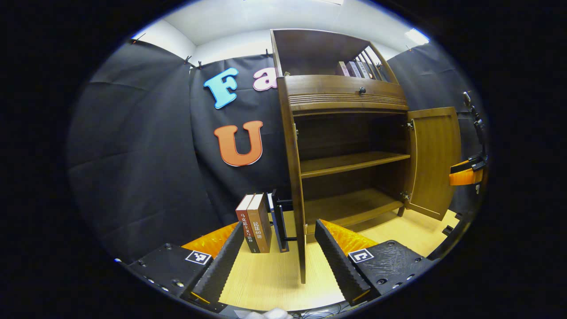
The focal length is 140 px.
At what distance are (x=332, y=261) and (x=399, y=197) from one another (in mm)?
740

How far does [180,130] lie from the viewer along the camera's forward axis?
2.106 feet

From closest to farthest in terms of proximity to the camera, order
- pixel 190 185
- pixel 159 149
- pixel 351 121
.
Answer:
1. pixel 159 149
2. pixel 190 185
3. pixel 351 121

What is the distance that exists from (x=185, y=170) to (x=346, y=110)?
2.665ft

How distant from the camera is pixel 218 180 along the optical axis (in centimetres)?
84.0

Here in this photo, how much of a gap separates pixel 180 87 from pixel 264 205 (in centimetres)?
94.2

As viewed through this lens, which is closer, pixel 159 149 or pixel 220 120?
pixel 159 149

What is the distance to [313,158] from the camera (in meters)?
0.762

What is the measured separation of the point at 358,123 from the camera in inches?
30.15

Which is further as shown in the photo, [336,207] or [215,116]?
[215,116]

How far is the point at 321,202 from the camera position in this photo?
73.8cm

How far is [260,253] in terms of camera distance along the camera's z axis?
0.497 m

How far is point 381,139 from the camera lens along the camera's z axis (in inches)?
25.90

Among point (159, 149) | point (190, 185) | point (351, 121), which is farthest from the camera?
point (351, 121)

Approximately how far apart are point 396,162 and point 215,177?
3.451ft

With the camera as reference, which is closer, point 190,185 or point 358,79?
point 358,79

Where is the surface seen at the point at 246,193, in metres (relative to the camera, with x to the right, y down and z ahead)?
(-0.221, 0.240, 0.879)

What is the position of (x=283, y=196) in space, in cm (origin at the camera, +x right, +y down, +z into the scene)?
(1.5, 26.1, 91.0)

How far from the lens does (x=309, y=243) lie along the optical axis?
21.43 inches

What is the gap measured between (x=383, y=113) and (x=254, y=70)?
866 mm

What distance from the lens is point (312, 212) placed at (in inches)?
25.40

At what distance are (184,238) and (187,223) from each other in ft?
0.345

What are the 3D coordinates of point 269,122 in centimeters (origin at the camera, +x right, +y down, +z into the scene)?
(-6.8, -27.3, 84.9)
